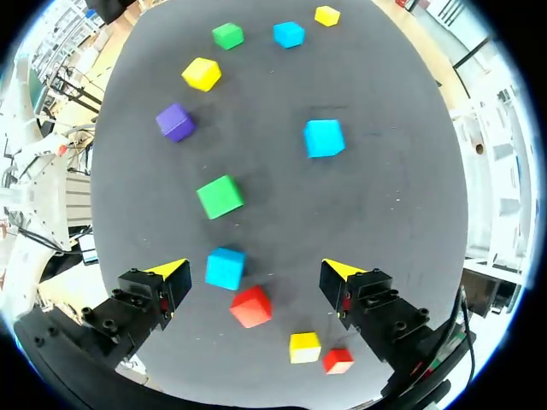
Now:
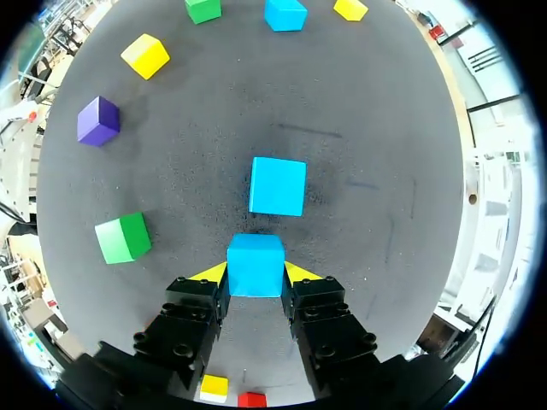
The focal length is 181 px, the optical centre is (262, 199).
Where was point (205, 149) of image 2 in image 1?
[270, 128]
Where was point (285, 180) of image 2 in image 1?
[328, 130]
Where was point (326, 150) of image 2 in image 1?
[342, 116]
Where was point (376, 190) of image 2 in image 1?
[380, 135]
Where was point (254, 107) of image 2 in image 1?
[292, 99]
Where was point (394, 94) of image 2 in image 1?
[374, 71]
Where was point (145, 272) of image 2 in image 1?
[237, 228]
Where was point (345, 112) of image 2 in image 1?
[346, 91]
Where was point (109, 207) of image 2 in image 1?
[197, 185]
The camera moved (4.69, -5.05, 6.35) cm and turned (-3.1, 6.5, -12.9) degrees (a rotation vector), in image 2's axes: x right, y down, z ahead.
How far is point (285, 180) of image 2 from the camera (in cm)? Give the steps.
Match in image 1: (328, 130)
Lens distortion: too large to triangulate
Estimated depth ≈ 9.6 cm
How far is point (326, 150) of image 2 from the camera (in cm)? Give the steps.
Match in image 1: (342, 116)
Lens distortion: too large to triangulate
Estimated depth ≈ 12.8 cm
